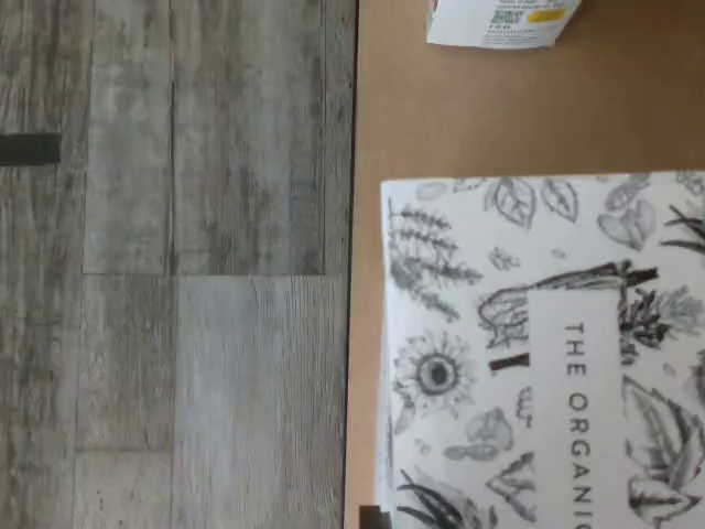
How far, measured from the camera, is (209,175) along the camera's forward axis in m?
0.38

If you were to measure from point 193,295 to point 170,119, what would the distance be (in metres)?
0.10

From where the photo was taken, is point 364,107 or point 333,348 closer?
point 364,107

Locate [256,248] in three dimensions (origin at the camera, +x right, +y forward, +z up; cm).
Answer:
(-6.0, 37.6, 1.6)

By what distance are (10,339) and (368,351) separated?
0.697 ft

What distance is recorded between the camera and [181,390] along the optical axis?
0.37 m

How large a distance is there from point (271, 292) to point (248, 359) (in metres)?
0.04

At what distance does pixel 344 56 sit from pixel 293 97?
1.49 inches

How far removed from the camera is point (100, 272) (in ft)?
1.23

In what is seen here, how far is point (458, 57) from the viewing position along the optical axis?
306 mm

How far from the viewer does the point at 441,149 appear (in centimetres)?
30.3

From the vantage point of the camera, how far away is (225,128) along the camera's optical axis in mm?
381

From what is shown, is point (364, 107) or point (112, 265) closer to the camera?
point (364, 107)

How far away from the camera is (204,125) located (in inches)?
15.01

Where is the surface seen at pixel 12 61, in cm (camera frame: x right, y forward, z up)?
(-20.1, 38.5, 12.4)

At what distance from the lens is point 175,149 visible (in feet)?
1.25

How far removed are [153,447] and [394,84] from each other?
0.23 meters

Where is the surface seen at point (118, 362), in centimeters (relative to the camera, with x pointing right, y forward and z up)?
(-13.5, 37.0, -4.7)

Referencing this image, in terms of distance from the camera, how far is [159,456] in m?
0.37

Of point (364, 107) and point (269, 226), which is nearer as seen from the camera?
point (364, 107)

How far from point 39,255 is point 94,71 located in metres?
0.11
